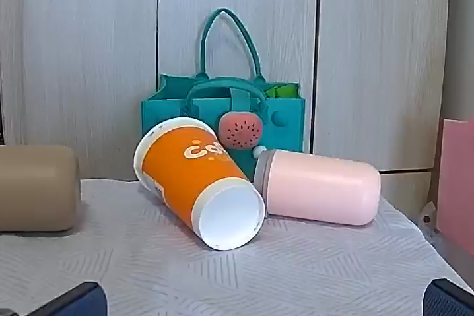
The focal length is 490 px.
the orange cup width:
2.6 in
